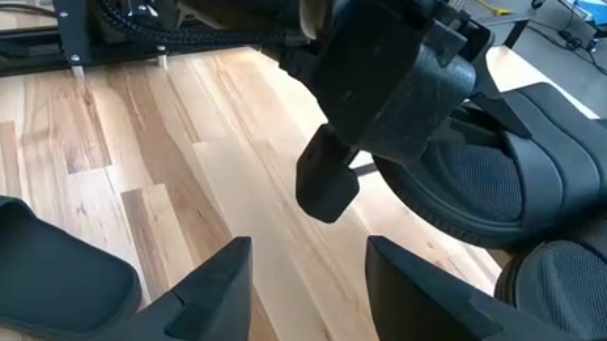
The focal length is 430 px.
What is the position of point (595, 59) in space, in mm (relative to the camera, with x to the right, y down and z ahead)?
(1773, -675, 2693)

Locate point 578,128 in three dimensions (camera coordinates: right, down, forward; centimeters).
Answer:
(16.8, -2.5, 27.0)

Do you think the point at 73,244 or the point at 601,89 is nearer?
the point at 73,244

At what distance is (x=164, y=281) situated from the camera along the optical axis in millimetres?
357

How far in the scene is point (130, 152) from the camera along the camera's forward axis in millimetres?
447

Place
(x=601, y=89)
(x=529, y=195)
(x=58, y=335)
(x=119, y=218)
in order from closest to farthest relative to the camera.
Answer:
1. (x=529, y=195)
2. (x=58, y=335)
3. (x=119, y=218)
4. (x=601, y=89)

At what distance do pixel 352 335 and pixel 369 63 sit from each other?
0.824 feet

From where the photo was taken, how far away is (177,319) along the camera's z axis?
0.062 metres

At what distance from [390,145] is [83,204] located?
0.318m

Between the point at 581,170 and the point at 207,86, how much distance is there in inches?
16.67

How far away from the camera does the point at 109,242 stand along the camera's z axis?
371mm

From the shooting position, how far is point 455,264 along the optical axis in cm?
43.4

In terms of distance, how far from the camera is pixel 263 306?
361 mm

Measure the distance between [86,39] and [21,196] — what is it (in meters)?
0.238

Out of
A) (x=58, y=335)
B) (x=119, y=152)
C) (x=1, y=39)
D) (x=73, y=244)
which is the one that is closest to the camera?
(x=58, y=335)

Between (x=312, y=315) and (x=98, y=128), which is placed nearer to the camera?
(x=312, y=315)

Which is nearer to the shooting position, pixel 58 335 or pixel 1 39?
pixel 58 335

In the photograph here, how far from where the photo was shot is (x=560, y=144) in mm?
259

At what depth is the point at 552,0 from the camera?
3.007m

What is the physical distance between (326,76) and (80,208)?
11.57 inches

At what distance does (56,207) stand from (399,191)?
0.318 meters

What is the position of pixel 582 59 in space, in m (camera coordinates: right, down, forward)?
(1.683, -0.670, 2.671)

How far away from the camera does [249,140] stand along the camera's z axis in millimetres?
496
